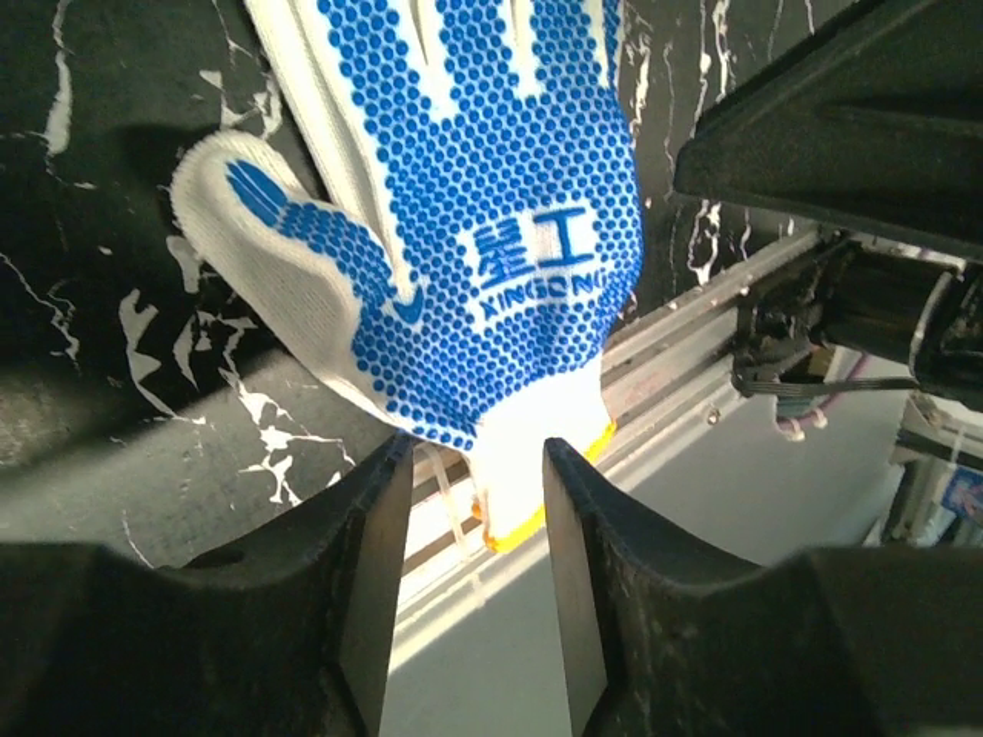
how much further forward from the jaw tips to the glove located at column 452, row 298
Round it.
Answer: 2 in
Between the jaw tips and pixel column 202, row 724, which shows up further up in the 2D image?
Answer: the jaw tips
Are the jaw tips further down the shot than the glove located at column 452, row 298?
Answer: yes
